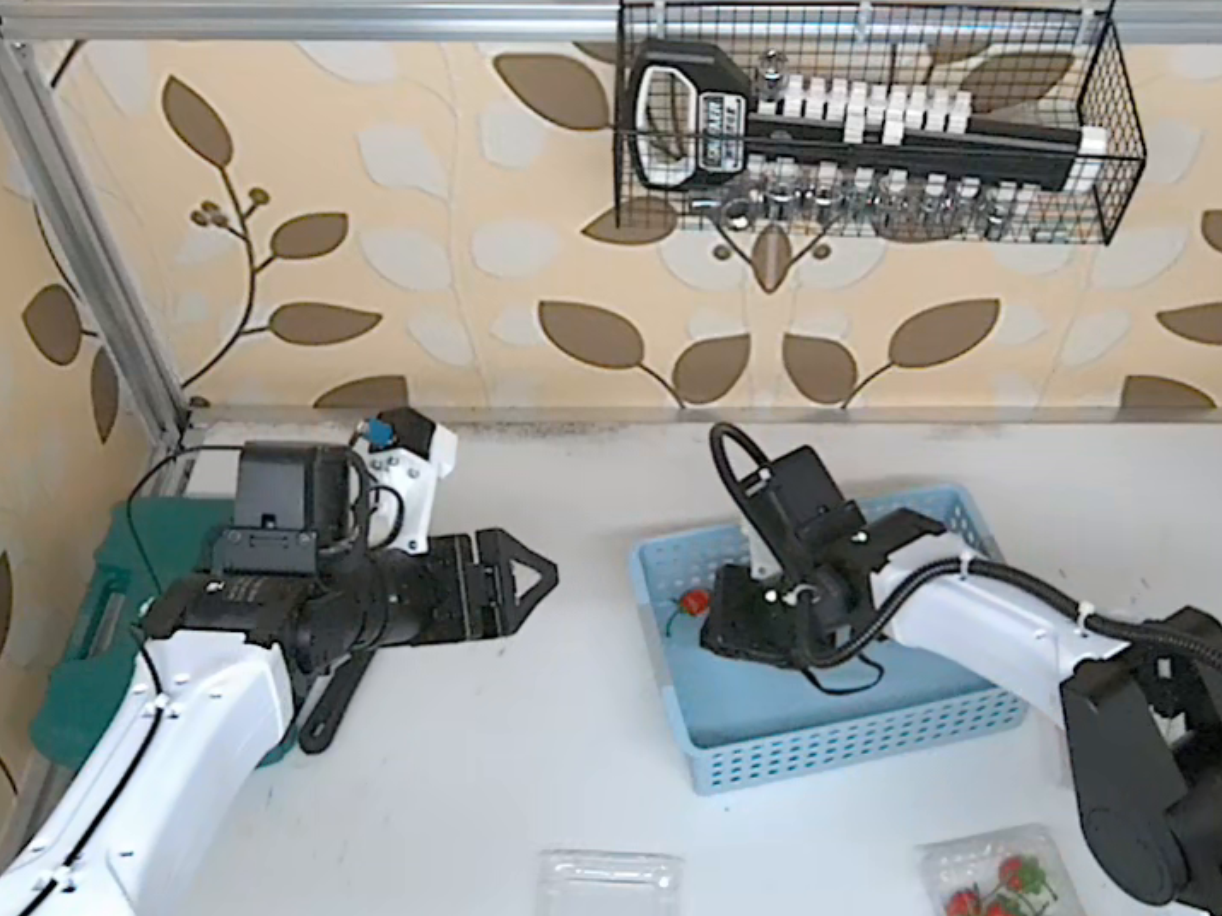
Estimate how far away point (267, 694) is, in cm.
58.9
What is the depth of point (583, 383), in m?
1.245
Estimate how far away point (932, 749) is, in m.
0.991
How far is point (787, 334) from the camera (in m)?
1.208
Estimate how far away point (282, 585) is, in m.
0.630
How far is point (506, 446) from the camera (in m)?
1.225
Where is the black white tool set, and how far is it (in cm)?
(699, 120), 86.0 cm
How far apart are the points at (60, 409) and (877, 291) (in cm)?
75.2
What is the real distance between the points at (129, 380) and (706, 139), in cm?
66.5
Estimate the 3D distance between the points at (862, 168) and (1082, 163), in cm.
14.8
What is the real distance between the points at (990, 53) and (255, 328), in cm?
70.9
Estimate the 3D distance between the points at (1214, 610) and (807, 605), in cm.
47.8
